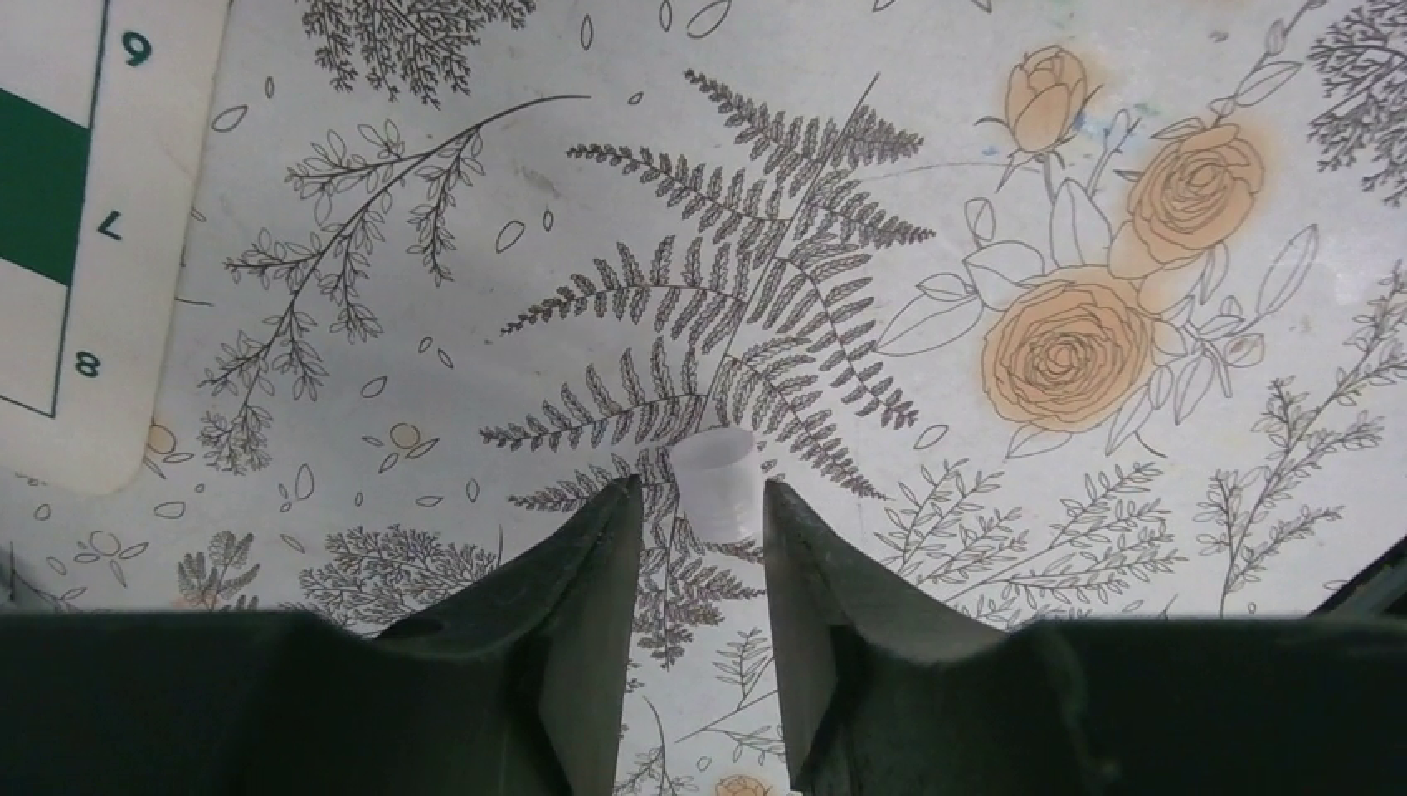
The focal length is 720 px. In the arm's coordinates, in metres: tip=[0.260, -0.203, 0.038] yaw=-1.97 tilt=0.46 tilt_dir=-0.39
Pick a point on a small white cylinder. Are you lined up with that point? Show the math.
Small white cylinder: pixel (715, 460)
Where the gripper would land: (698, 442)
Offset right in the picture ~ 0.004 m
Offset up in the picture ~ -0.004 m
Picture right, in the arm's axes = (cos(yaw), sin(yaw)) = (cos(-1.97), sin(-1.97)) = (-0.389, -0.921)
Picture up, in the arm's axes = (-sin(yaw), cos(yaw)) = (0.921, -0.389)
Move = offset right * picture right + offset up * picture up = 0.004 * (-0.389, -0.921) + (-0.004) * (0.921, -0.389) = (-0.005, -0.002) m
Target = tip + move = (0.260, -0.203) + (-0.005, -0.002) = (0.255, -0.205) m
Length of the move = sqrt((-0.005)**2 + (-0.002)**2) = 0.005 m
Lined up (within 0.02 m)? 0.005 < 0.02, so yes
